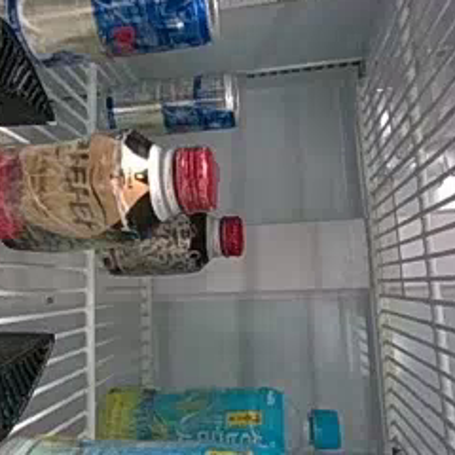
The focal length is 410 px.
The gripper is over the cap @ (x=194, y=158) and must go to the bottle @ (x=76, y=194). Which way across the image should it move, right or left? Left.
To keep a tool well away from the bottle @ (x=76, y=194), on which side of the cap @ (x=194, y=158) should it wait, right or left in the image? Right.
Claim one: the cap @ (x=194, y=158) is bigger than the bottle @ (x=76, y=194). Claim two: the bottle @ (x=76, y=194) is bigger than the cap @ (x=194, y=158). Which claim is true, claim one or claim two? Claim two.
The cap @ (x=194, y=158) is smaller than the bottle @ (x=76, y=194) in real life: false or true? True.
